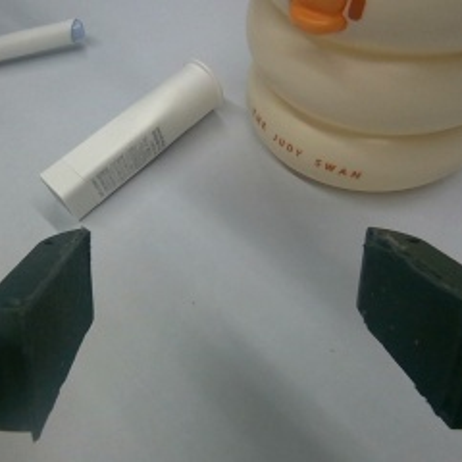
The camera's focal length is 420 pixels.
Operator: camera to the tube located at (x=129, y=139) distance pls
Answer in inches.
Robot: About 6.9 in.
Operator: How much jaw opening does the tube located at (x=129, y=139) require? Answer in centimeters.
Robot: About 2.4 cm.
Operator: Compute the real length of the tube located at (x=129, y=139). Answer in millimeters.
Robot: About 88 mm.
